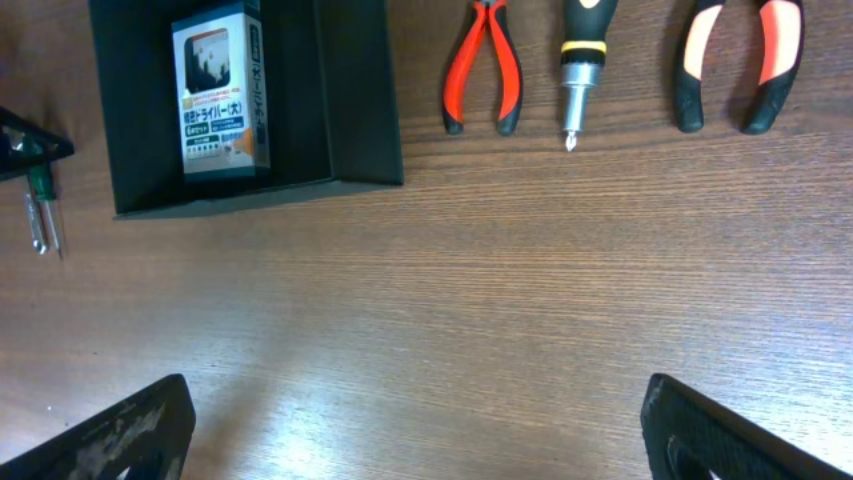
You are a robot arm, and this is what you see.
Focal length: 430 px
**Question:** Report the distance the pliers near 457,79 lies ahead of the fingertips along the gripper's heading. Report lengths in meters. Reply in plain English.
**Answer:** Measured along the approach axis, the fingertips are short of the pliers near 457,79 by 0.227 m.

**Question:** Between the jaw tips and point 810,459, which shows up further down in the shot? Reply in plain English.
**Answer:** In the shot, point 810,459 appears further down.

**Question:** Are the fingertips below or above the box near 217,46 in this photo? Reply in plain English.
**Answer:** The fingertips appear below the box near 217,46 in the photo.

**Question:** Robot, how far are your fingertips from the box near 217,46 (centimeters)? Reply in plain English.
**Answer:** The gap from the gripper tips to the box near 217,46 is around 34.5 cm.

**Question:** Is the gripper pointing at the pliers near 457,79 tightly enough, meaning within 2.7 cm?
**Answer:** nope

